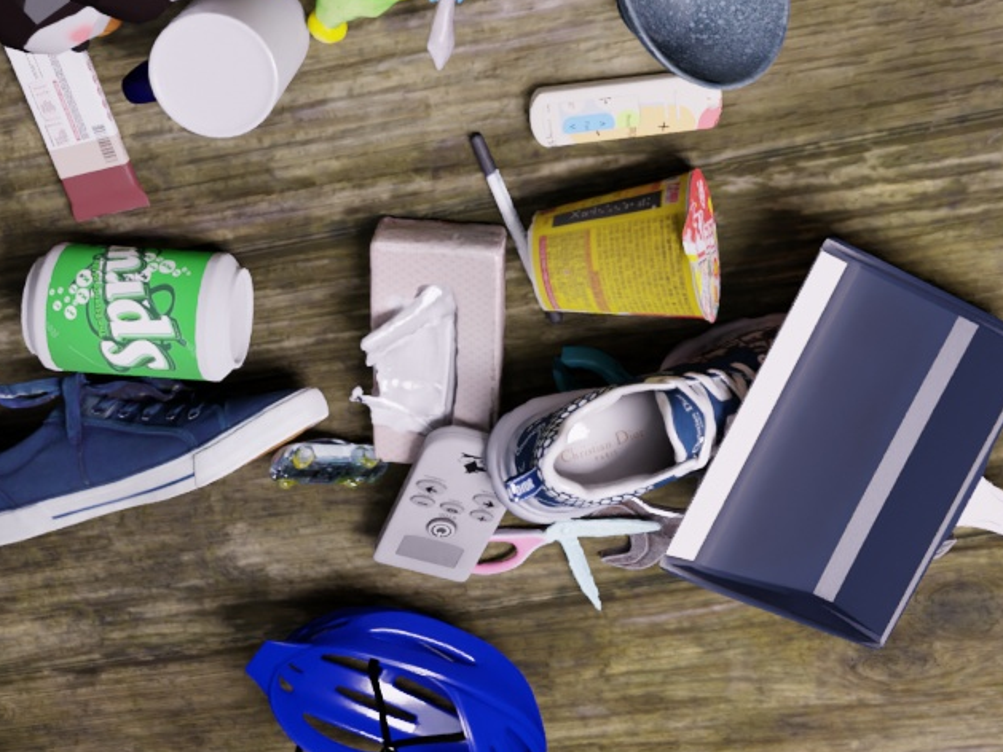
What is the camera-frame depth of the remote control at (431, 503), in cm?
105.2
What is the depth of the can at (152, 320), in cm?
100.3
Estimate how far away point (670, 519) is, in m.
1.084
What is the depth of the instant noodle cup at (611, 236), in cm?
96.4
